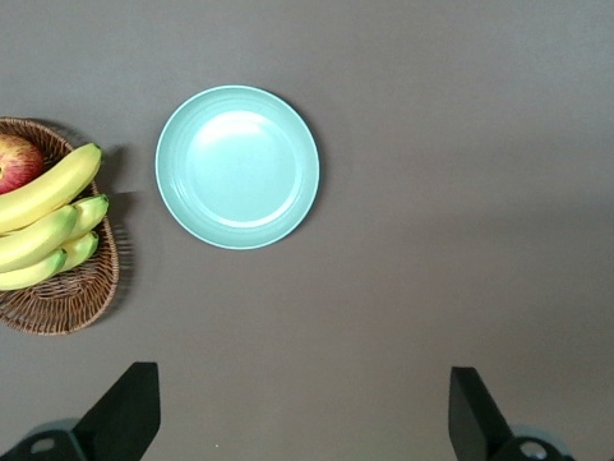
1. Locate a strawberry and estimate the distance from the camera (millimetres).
The camera can't see the strawberry from here.
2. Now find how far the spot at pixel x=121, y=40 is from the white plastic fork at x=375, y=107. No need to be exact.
I can't find the white plastic fork in this picture.
